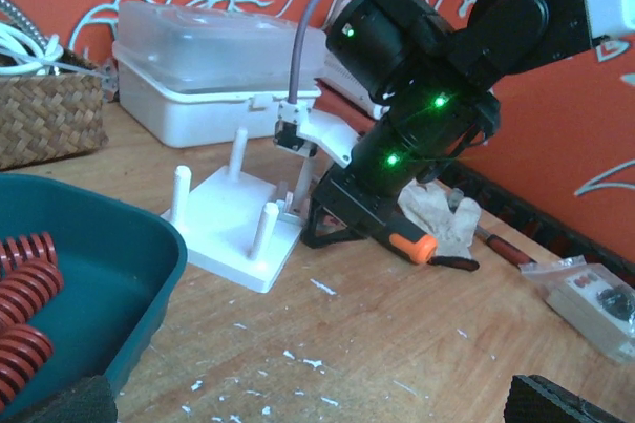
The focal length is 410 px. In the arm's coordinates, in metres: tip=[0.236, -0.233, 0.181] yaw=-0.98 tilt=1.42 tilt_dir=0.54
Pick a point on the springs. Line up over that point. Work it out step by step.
Springs: at (5, 310)
Spot straight below the gripper: below the picture
Gap right in the picture ≈ -0.154 m
Gap up in the picture ≈ 0.120 m
Picture right, in the arm's axes = (cos(yaw), sin(yaw)) = (cos(-0.98), sin(-0.98)) = (0.557, -0.830)
Picture up, in the arm's axes = (-sin(yaw), cos(yaw)) = (0.830, 0.557)
Move = gap right × picture right + gap up × picture up = -0.154 × (0.557, -0.830) + 0.120 × (0.830, 0.557) = (0.014, 0.195) m
New position = tip + move = (0.236, -0.233) + (0.014, 0.195) = (0.250, -0.038) m
Distance to move = √(0.014² + 0.195²) = 0.196 m
Lined up to begin with (within 0.02 m)? 0.196 ≥ 0.02, so no
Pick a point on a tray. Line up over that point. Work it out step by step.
Tray: at (100, 278)
Spot straight below the gripper: below the picture
Gap right in the picture ≈ -0.125 m
Gap up in the picture ≈ 0.186 m
Picture right, in the arm's axes = (cos(yaw), sin(yaw)) = (cos(-0.98), sin(-0.98)) = (0.557, -0.830)
Picture up, in the arm's axes = (-sin(yaw), cos(yaw)) = (0.830, 0.557)
Move = gap right × picture right + gap up × picture up = -0.125 × (0.557, -0.830) + 0.186 × (0.830, 0.557) = (0.085, 0.207) m
New position = tip + move = (0.236, -0.233) + (0.085, 0.207) = (0.321, -0.026) m
Distance to move = √(0.085² + 0.207²) = 0.224 m
Lined up to begin with (within 0.02 m)? 0.224 ≥ 0.02, so no
